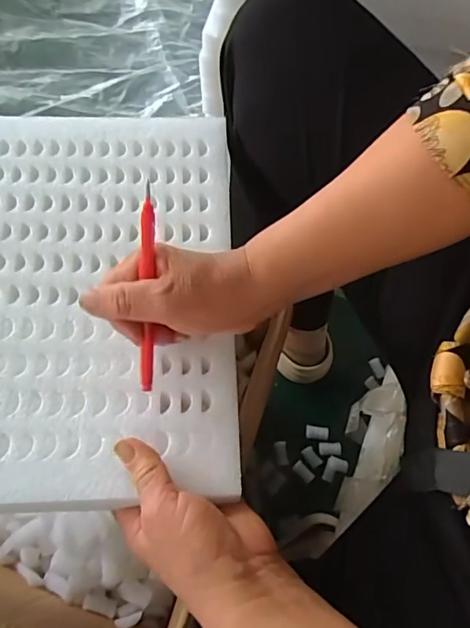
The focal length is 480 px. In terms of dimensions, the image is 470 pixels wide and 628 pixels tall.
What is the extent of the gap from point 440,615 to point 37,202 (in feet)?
1.769

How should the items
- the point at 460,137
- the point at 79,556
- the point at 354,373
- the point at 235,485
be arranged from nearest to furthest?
the point at 460,137, the point at 235,485, the point at 79,556, the point at 354,373

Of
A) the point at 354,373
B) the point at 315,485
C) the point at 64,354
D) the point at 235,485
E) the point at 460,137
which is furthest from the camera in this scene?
the point at 354,373

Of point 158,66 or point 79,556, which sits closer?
point 79,556

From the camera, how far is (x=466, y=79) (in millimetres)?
265

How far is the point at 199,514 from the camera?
28.1 centimetres

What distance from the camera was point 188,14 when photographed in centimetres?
106.0

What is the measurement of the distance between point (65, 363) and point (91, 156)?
203 mm

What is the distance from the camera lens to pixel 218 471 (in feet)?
1.039

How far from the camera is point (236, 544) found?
0.915 feet

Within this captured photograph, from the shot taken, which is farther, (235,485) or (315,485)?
(315,485)

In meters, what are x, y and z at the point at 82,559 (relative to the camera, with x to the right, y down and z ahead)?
(-0.134, 0.216, 0.422)

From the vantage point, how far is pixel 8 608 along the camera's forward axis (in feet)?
1.138

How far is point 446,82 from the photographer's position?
0.281 m

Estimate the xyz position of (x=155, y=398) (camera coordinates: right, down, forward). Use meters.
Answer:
(-0.058, 0.061, 0.346)

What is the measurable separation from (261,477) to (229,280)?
17.31 inches

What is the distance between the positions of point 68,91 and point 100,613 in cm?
92.5

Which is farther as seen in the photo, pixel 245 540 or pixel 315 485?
pixel 315 485

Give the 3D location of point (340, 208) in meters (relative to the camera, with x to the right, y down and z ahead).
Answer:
(0.065, -0.065, 0.293)

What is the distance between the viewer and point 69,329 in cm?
36.7

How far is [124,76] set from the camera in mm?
968

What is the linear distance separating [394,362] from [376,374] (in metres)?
0.248

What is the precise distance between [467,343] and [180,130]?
31.5 centimetres
